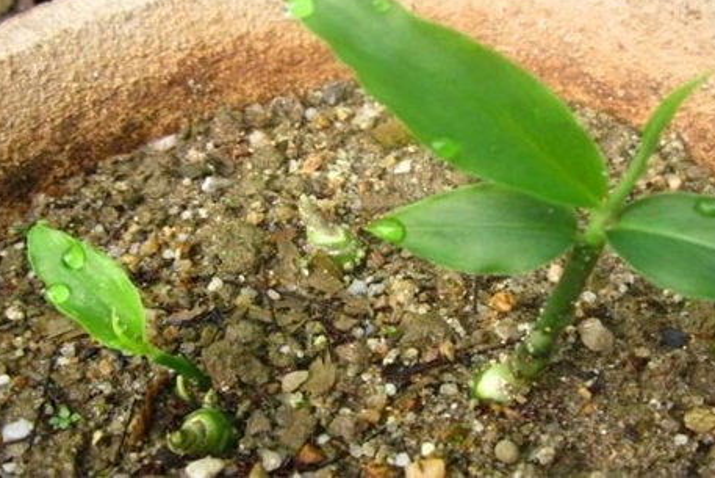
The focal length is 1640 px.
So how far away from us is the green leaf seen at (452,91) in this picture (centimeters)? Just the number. 32.0
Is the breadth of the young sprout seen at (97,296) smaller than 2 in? yes
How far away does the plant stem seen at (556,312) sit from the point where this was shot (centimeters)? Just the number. 36.5
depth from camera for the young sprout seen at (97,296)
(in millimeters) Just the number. 376
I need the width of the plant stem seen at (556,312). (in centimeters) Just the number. 0.7
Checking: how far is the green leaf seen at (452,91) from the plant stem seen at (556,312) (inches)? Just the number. 2.7
